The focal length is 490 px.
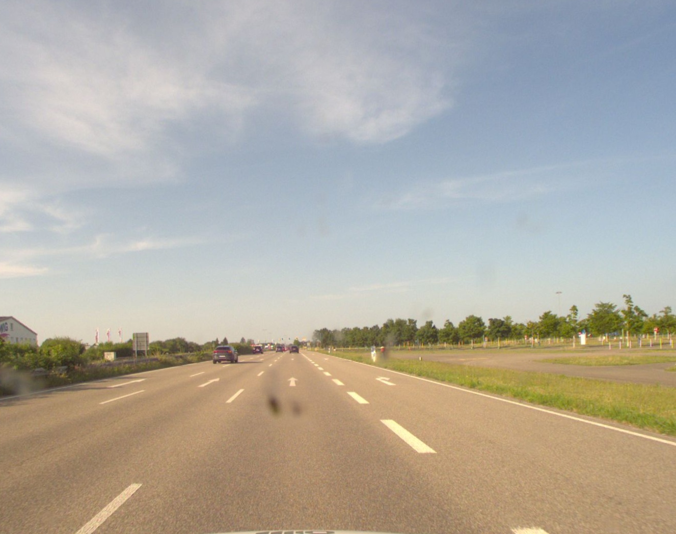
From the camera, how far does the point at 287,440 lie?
7550 millimetres

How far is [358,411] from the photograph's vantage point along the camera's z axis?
11.0m

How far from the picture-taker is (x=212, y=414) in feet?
34.3

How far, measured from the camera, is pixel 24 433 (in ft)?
26.1

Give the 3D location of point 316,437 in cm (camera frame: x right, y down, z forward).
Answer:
(-37, 274, 776)

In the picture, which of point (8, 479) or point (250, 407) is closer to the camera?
point (8, 479)

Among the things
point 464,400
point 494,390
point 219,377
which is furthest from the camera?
point 219,377

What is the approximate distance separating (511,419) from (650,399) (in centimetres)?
533

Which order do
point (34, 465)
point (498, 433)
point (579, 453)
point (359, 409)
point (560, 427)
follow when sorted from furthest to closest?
1. point (359, 409)
2. point (560, 427)
3. point (498, 433)
4. point (579, 453)
5. point (34, 465)

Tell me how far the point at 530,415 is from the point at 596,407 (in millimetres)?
1490

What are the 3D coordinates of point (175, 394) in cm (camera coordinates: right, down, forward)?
(-520, 398, 1486)

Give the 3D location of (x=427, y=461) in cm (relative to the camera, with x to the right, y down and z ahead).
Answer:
(113, 247, 622)

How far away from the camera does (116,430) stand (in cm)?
831

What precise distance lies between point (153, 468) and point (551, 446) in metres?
5.68

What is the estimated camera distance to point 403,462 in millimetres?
6117

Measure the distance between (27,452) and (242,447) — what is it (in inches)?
123

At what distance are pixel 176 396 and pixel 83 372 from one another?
33.4 ft

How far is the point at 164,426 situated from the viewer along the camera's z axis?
28.9 ft

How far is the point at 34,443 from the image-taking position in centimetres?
713

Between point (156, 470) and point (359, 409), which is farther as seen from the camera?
point (359, 409)

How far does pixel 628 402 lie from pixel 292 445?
925 centimetres

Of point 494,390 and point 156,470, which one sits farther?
point 494,390

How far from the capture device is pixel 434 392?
15.2m
